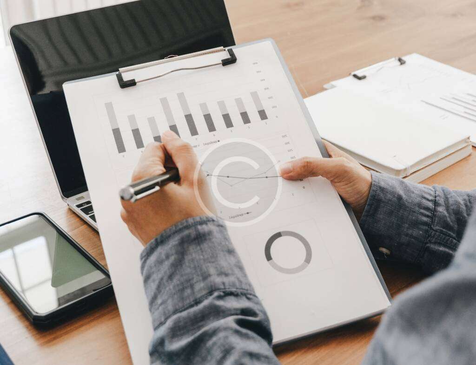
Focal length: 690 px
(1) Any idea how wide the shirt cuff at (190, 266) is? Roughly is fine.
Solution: In reality, the shirt cuff at (190, 266) is 0.09 metres wide.
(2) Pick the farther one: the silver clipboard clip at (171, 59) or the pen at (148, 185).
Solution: Between the silver clipboard clip at (171, 59) and the pen at (148, 185), the greater distance from the camera belongs to the silver clipboard clip.
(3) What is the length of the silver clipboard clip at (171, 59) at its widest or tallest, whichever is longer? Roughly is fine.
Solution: Measured along its longest side, the silver clipboard clip at (171, 59) is about 0.13 metres.
